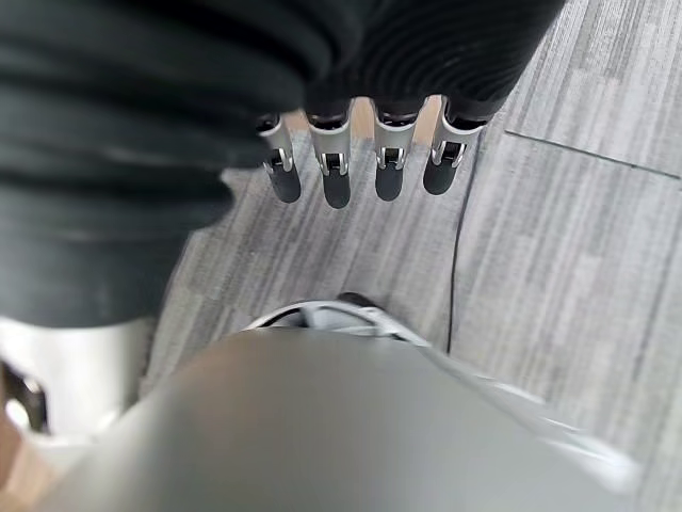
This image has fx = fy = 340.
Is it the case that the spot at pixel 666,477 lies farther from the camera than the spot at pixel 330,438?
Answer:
Yep.
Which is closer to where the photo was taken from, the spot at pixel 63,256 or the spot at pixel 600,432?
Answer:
The spot at pixel 63,256.
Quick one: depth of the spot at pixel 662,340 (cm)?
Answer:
53.9 centimeters.
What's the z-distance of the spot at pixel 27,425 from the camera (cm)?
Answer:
9.5 centimeters.
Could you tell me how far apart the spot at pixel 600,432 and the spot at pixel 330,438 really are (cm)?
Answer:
64.7 centimeters.
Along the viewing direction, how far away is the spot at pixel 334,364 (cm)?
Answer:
15.3 centimeters.
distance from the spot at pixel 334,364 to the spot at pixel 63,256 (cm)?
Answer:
11.2 centimeters.
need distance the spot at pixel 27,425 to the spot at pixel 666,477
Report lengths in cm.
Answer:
80.2 centimeters.
